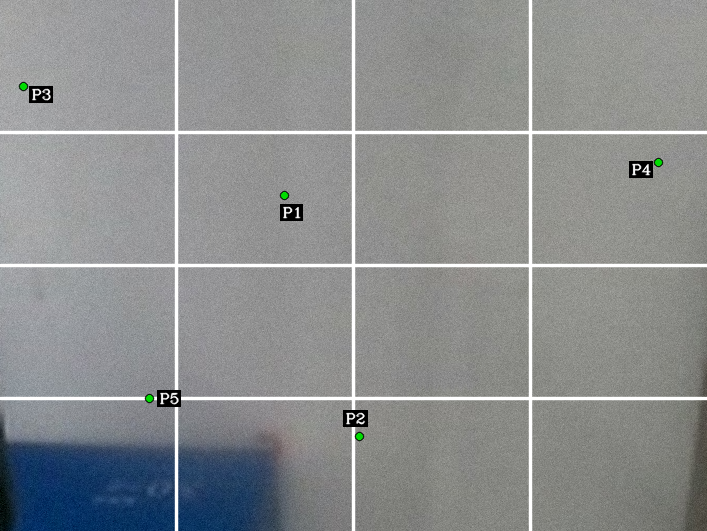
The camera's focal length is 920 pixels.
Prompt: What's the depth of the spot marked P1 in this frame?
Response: 289 millimeters

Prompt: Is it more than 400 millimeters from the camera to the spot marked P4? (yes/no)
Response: no

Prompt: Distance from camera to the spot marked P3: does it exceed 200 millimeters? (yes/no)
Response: yes

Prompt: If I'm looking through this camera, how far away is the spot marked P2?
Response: 312 millimeters

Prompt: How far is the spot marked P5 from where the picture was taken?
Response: 316 millimeters

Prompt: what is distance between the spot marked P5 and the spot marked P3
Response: 110 millimeters

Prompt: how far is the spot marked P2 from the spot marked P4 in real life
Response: 132 millimeters

